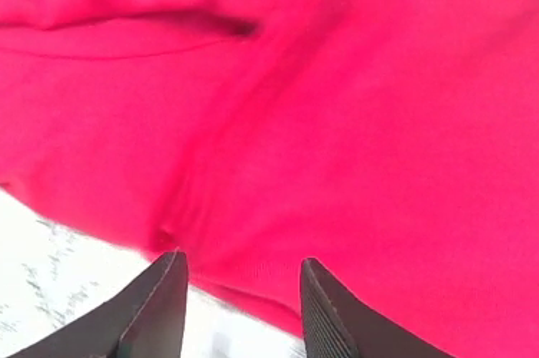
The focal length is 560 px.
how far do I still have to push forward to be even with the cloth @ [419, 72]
9.9 centimetres from the fingertips.
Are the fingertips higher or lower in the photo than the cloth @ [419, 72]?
In the photo, the fingertips appear lower than the cloth @ [419, 72].
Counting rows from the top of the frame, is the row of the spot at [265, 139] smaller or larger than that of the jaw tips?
The row number is smaller for the spot at [265, 139].
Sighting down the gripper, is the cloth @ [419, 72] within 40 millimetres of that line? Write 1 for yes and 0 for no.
0
